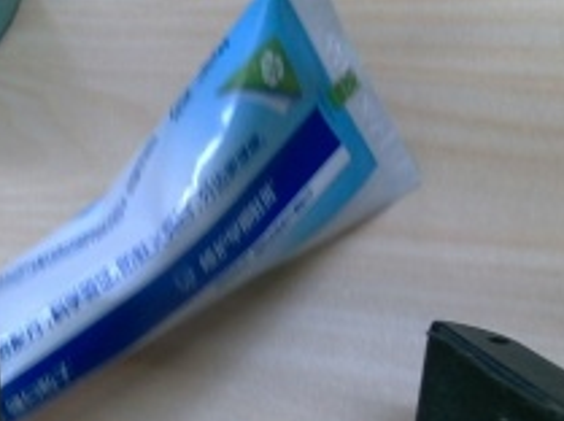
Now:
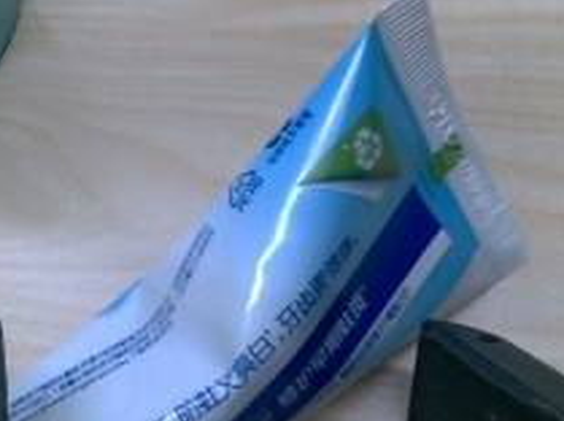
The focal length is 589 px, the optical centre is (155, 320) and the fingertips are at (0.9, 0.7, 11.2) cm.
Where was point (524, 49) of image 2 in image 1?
[425, 22]
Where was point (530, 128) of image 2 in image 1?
[426, 83]
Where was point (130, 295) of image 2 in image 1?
[96, 203]
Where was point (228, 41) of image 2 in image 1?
[191, 18]
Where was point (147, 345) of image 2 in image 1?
[104, 234]
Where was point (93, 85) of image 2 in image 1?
[79, 54]
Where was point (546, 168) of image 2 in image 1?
[437, 113]
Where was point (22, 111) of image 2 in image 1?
[19, 76]
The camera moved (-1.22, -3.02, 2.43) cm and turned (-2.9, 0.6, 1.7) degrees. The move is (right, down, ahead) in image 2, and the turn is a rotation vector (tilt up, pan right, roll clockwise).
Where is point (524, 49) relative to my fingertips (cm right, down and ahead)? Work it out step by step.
In image 1: (425, 22)
Lens distortion: small
Corrected for the turn = (425, 22) rotated by (2.9, -0.6, -1.7) degrees = (415, -23)
Parallax in x = 415 − 524 = -109 px
Pixels from centre = 415 − 155 = 260 px
Depth = (focal length × move right − pixels from centre × move ahead) / parallax = (589 × (-1.22) − 260 × 2.43) / (-109) = (-718.58 − 631.8) / (-109) = -1350.38 / (-109) = 12.4 cm
Right of the camera ≈ 7.9 cm
Down from the camera ≈ -5.8 cm
From the fingertips = (right, down, depth) − fingertips = (7.9, -5.8, 12.4) − (0.9, 0.7, 11.2) = (7.0, -6.5, 1.2) cm
If I closed now, would that point be between the fingertips? no
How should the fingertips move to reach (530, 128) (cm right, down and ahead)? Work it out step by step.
In image 1: (426, 83)
Lens distortion: small
Corrected for the turn = (426, 83) rotated by (2.9, -0.6, -1.7) degrees = (417, 41)
Parallax in x = 417 − 530 = -113 px
Pixels from centre = 417 − 155 = 262 px
Depth = (focal length × move right − pixels from centre × move ahead) / parallax = (589 × (-1.22) − 262 × 2.43) / (-113) = (-718.58 − 636.66) / (-113) = -1355.24 / (-113) = 12.0 cm
Right of the camera = (x − centre x) × depth / focal length = (530 − 155) × 12.0 / 589 = 7.6 cm
Down from the camera = (y − centre y) × depth / focal length = (128 − 320) × 12.0 / 589 = -3.9 cm
From the fingertips = (right, down, depth) − fingertips = (7.6, -3.9, 12.0) − (0.9, 0.7, 11.2) = (6.7, -4.6, 0.8) cm
If I closed now, would that point be between the fingertips? no
